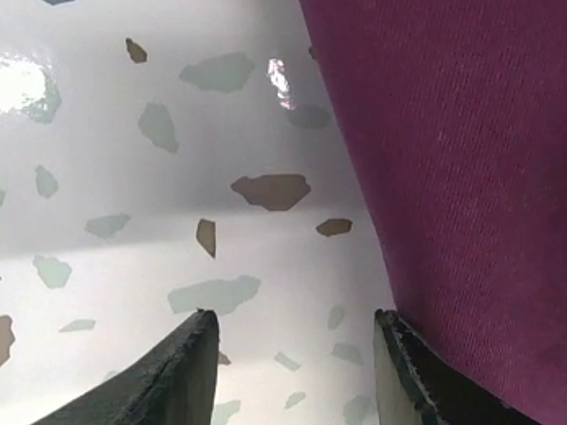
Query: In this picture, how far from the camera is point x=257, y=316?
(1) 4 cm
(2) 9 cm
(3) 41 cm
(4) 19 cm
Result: (4) 19 cm
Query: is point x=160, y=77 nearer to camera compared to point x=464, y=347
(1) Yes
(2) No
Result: (2) No
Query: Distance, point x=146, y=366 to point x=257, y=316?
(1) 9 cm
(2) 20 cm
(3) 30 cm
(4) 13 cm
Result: (1) 9 cm
